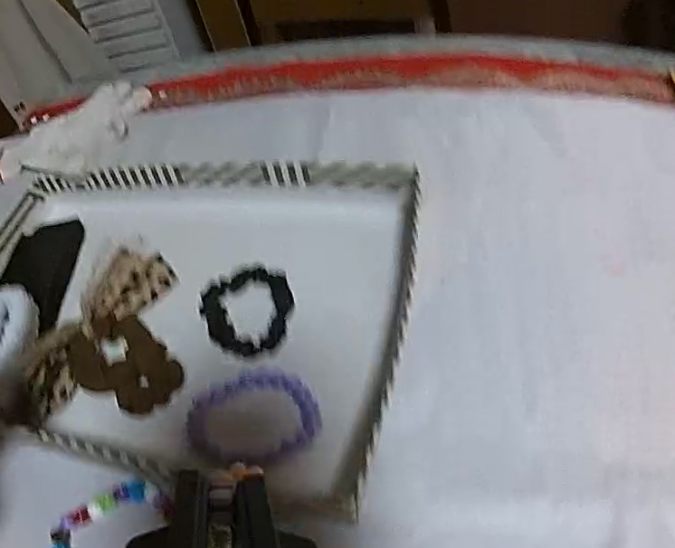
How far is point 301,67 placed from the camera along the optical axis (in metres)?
0.565

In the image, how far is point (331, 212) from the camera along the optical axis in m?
0.397

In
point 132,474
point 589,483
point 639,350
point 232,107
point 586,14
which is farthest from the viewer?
point 586,14

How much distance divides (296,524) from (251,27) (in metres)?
1.059

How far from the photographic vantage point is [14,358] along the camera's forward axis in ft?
0.976

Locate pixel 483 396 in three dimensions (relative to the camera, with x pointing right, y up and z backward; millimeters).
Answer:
(81, -64, -290)

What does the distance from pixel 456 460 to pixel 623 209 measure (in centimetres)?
23.5

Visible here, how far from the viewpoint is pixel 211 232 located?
40.0cm

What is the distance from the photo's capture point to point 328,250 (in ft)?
1.220

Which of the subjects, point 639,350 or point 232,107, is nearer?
point 639,350

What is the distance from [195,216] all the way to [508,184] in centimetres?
23.9

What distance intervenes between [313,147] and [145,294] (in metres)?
0.195

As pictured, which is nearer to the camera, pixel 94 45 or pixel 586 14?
pixel 586 14

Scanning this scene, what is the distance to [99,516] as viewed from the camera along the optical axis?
0.261m

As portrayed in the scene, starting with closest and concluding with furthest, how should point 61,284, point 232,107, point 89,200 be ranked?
point 61,284
point 89,200
point 232,107

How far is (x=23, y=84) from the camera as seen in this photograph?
94.6 centimetres

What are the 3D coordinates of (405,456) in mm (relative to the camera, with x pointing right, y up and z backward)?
(37, -91, -272)

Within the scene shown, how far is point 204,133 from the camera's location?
504mm

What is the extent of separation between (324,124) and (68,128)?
0.289m

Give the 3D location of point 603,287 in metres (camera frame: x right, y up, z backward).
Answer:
(0.173, -0.003, -0.330)

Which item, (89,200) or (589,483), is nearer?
(589,483)

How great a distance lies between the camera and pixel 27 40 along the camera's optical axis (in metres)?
0.891

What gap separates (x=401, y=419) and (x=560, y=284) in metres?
0.139
